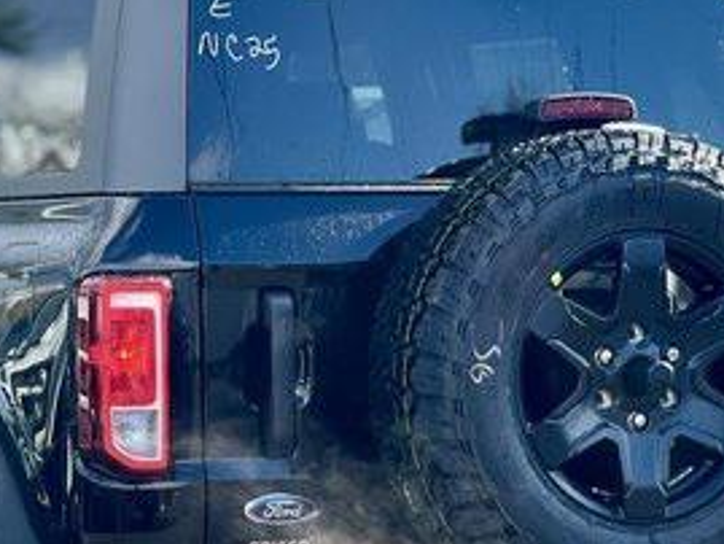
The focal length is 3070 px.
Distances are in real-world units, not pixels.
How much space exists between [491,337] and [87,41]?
103cm

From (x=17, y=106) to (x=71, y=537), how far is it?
0.98 metres

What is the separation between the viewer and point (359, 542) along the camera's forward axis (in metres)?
5.20

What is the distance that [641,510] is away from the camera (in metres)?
5.10

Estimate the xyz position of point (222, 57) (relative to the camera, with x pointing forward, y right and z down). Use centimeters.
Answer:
(532, -24, -37)

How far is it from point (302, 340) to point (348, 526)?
32 cm

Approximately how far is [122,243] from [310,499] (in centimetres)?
54

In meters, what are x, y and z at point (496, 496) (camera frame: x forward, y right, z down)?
(4.97, 0.22, 0.36)

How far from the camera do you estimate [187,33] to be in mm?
5322

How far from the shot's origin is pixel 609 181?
201 inches

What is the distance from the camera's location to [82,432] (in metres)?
5.15

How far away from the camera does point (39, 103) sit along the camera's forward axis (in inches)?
225

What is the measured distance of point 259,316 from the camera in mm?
5195

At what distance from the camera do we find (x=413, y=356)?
16.6ft

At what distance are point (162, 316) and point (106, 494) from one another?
0.31 metres

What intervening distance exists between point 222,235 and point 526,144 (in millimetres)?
538

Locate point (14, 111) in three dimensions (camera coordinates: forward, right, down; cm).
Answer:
(582, -66, -30)

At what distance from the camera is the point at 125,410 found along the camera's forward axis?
16.8 ft
